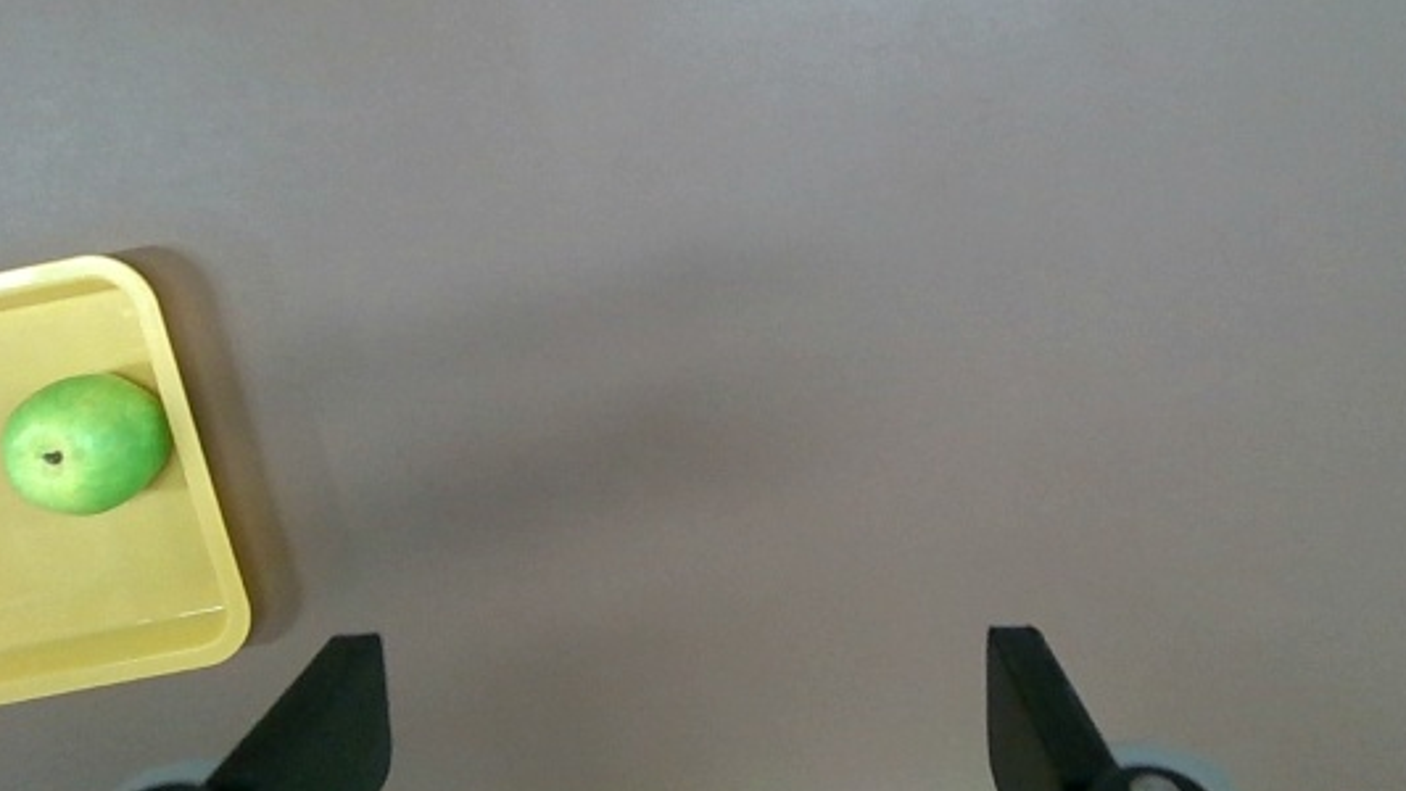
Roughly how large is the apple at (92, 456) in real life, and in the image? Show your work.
Actual size ≈ 7.8 cm
Edges: (55, 382), (117, 505)
Size in the image = √((117 - 55)² + (505 - 382)²) = 138 px
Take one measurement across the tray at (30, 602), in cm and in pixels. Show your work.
Actual size ≈ 25.9 cm
Edges: (5, 273), (82, 685)
Size in the image = √((82 - 5)² + (685 - 273)²) = 419 px
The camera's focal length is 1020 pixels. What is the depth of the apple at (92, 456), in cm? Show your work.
Distance = focal length × actual size / size in the image = 1020 × 7.8 / 138 = 57.7 cm
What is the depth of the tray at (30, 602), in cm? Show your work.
Distance = focal length × actual size / size in the image = 1020 × 25.9 / 419 = 63.1 cm
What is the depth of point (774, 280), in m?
0.603
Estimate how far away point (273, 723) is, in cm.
12.3
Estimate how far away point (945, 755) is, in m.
0.663
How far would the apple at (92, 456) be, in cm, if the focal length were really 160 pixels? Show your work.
Distance = focal length × actual size / size in the image = 160 × 7.8 / 138 = 9.0 cm
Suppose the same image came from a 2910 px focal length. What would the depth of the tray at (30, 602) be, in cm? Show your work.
Distance = focal length × actual size / size in the image = 2910 × 25.9 / 419 = 179.9 cm
